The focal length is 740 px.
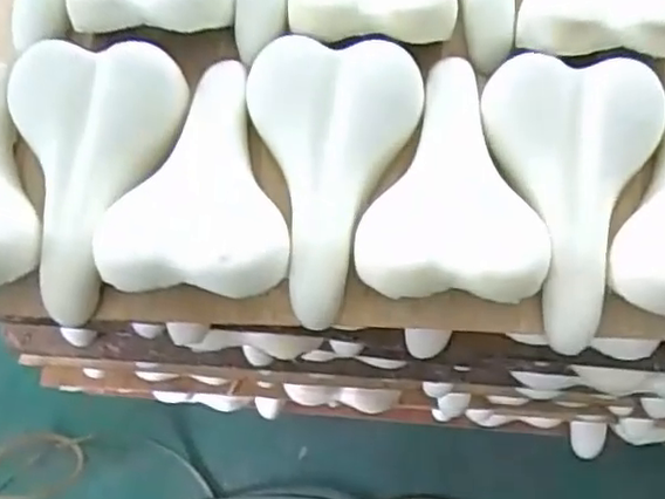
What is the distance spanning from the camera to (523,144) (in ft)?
2.21

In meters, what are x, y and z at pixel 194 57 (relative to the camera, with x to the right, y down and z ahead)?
(-0.147, -0.205, 0.800)

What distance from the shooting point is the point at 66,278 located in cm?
64.9

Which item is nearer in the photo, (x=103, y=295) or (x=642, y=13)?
(x=103, y=295)

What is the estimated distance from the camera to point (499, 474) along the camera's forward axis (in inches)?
51.63

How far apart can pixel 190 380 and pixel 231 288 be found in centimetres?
47.7

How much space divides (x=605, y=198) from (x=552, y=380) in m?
0.27

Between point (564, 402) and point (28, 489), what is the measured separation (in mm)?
887

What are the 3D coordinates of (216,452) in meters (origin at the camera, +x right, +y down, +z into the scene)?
(-0.211, 0.369, 1.357)

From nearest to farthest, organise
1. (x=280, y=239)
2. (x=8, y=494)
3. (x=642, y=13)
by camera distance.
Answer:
1. (x=280, y=239)
2. (x=642, y=13)
3. (x=8, y=494)

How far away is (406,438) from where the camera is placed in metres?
1.35

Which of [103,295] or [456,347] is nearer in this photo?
[103,295]

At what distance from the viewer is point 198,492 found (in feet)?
4.36

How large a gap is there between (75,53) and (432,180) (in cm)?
35.7

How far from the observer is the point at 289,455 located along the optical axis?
53.34 inches

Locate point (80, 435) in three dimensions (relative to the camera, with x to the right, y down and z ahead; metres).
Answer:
(-0.439, 0.323, 1.307)

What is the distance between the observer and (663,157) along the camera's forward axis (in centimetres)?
67.2

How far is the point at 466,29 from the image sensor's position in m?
0.77

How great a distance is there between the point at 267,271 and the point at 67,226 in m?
0.18

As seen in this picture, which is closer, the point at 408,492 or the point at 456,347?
the point at 456,347

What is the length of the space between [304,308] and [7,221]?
0.27 metres

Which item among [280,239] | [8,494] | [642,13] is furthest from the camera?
[8,494]

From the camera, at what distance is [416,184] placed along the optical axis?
26.18 inches
